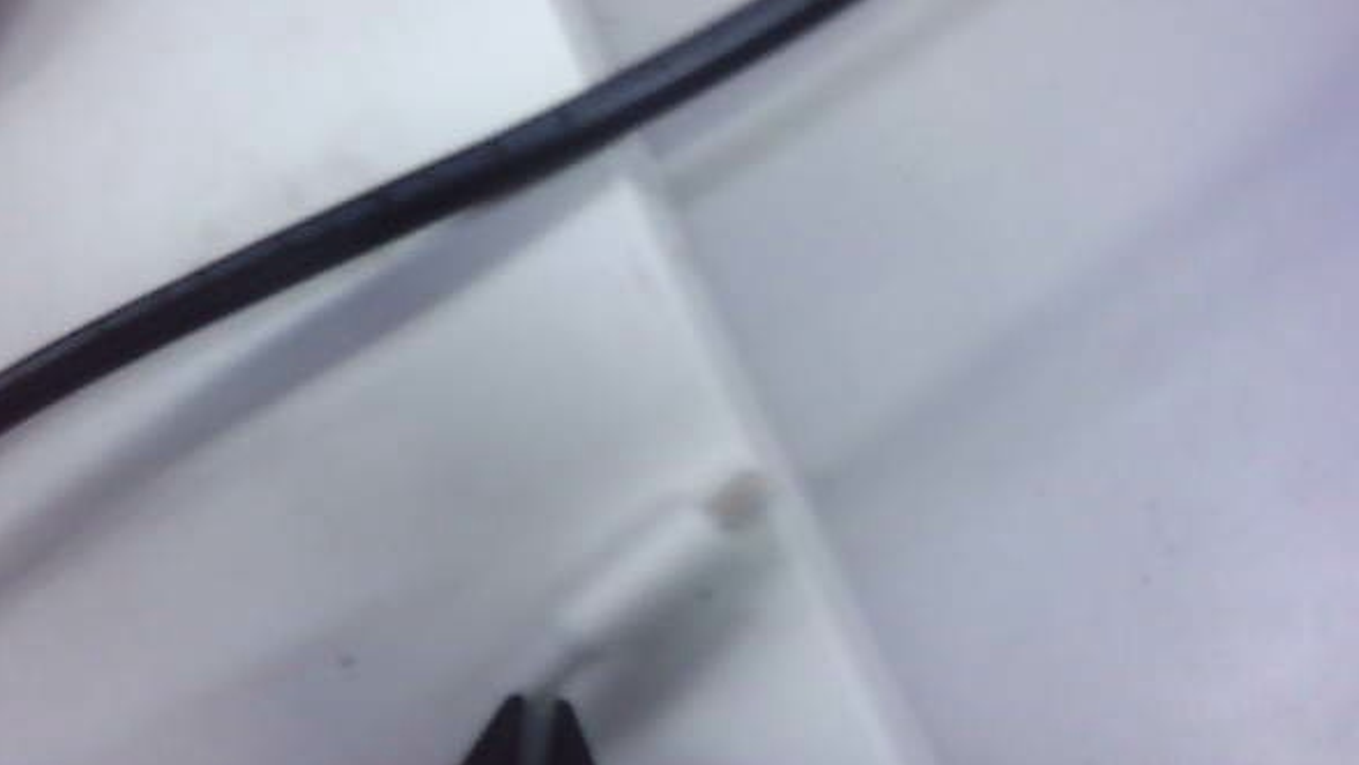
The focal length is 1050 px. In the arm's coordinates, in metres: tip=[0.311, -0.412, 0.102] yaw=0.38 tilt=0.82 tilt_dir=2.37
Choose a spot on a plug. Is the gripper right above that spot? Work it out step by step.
Plug: at (657, 572)
Where the gripper would land: (613, 694)
Offset right in the image ≈ 0.004 m
Offset up in the image ≈ 0.012 m
Image right, in the arm's axes = (cos(yaw), sin(yaw)) = (cos(0.38), sin(0.38)) = (0.929, 0.371)
Image up, in the arm's axes = (-sin(yaw), cos(yaw)) = (-0.371, 0.929)
Move = offset right × image right + offset up × image up = 0.004 × (0.929, 0.371) + 0.012 × (-0.371, 0.929) = (-0.001, 0.013) m
Goal = tip + move = (0.311, -0.412) + (-0.001, 0.013) = (0.310, -0.399) m
Length of the move = √((-0.001)² + 0.013²) = 0.013 m
Lined up (within 0.02 m)? 0.013 < 0.02, so yes
